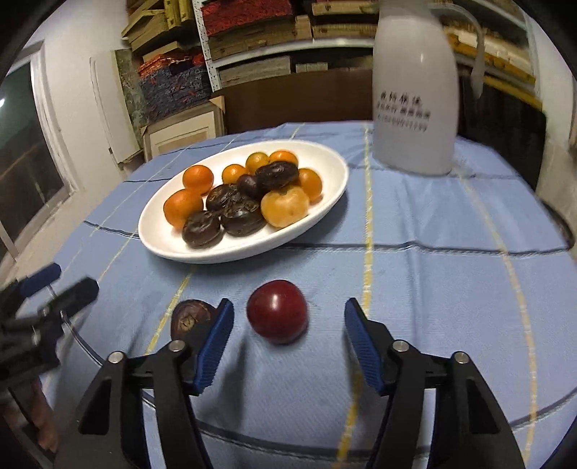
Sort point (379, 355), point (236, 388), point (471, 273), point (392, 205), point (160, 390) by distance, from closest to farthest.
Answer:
point (160, 390), point (379, 355), point (236, 388), point (471, 273), point (392, 205)

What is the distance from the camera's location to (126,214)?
0.328m

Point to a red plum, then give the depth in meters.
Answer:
(277,311), 0.127 meters

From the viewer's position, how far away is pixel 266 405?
10.9cm

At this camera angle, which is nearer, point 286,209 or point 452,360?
point 452,360

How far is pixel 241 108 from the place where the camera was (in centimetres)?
97.0

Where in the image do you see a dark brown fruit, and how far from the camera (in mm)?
(188, 318), 139 mm

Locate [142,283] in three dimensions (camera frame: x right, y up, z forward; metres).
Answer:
(-0.157, -0.041, 0.196)

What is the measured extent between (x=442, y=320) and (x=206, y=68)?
145.3 cm

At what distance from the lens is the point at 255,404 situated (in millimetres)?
110

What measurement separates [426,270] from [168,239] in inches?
10.33

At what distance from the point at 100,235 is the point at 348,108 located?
106.4 centimetres

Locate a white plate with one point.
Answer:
(325, 202)

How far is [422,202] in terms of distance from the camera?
223 millimetres

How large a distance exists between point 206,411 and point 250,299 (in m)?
0.084

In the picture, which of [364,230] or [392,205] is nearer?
[364,230]

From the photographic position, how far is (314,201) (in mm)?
229

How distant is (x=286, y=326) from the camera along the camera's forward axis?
0.125m

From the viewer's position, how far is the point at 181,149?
21.68 inches

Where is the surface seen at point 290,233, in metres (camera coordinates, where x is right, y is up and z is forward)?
(0.000, 0.009, 0.166)

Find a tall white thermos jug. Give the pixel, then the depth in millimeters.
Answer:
[415,90], 195 millimeters
